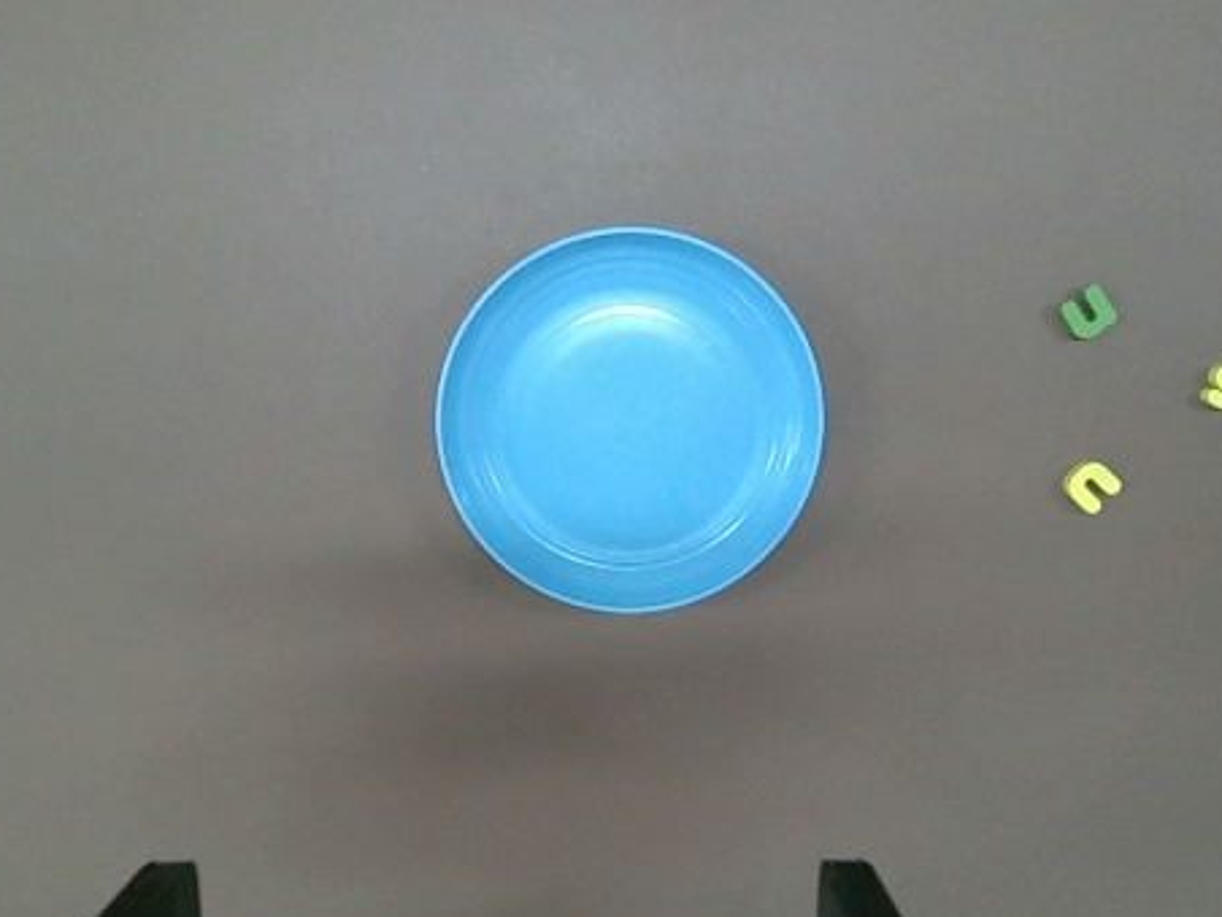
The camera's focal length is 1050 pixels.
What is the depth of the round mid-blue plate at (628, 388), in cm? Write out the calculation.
True size ~ 19.6 cm
Edge pixels: (494, 556), (765, 284)
Apparent size = sqrt((765 - 494)**2 + (556 - 284)**2) = 384 px
Distance = focal length * true size / apparent size = 1050 * 19.6 / 384 = 53.6 cm
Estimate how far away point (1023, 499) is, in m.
0.56
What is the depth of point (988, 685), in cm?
58.3
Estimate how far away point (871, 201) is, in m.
0.54
